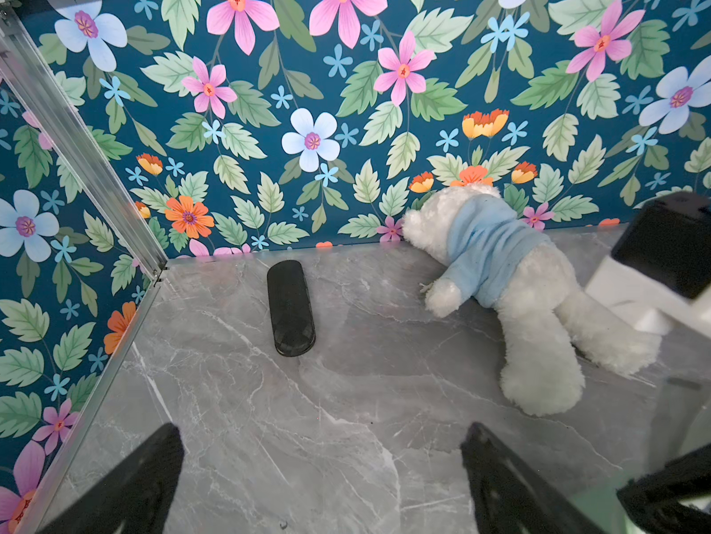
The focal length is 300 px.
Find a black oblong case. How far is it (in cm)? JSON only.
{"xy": [291, 307], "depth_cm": 42.9}
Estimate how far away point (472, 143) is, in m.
0.44
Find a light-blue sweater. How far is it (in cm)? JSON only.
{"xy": [505, 275], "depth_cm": 35.0}
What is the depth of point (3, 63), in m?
0.36
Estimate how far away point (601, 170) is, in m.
0.45
